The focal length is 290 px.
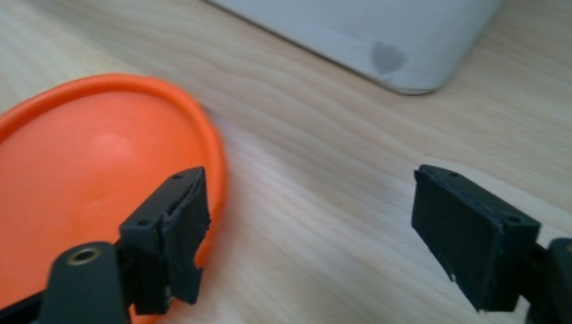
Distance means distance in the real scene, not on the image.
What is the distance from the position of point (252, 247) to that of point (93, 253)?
8.5cm

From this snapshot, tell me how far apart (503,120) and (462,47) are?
0.048 metres

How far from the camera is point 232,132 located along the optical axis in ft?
0.561

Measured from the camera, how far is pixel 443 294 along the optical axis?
4.84 inches

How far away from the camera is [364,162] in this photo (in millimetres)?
154

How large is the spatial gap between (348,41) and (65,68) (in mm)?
202

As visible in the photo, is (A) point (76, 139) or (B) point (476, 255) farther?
(A) point (76, 139)

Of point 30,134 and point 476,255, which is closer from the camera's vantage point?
point 476,255

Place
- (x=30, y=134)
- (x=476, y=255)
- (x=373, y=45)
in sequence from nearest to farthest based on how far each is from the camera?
(x=476, y=255) < (x=373, y=45) < (x=30, y=134)

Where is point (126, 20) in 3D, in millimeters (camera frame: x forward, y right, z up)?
(231, -126, 113)

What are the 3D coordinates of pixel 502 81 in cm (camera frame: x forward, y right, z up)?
(16.8, 12.6, 4.7)

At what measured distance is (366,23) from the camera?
0.150 metres

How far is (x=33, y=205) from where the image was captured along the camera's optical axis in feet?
0.521

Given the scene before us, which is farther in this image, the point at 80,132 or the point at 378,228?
the point at 80,132

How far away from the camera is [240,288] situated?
132 millimetres

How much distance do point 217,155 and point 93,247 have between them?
0.085 meters

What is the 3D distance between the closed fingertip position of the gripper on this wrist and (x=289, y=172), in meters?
0.044

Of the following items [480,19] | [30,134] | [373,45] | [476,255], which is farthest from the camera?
[30,134]

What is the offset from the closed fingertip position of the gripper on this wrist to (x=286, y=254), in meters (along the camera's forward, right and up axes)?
(0.025, -0.008, -0.035)

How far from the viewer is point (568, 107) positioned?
6.16 inches

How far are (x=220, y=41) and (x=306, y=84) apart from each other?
0.075 metres

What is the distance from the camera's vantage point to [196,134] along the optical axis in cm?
15.9

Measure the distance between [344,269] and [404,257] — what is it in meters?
0.027

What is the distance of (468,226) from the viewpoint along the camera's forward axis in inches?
2.81

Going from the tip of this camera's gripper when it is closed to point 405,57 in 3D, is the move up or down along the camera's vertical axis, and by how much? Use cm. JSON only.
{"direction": "up", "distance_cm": 6.3}

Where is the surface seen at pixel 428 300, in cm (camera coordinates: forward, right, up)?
(12.3, 6.1, -5.8)

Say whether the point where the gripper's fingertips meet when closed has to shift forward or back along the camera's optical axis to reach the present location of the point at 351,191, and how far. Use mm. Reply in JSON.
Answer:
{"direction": "forward", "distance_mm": 35}
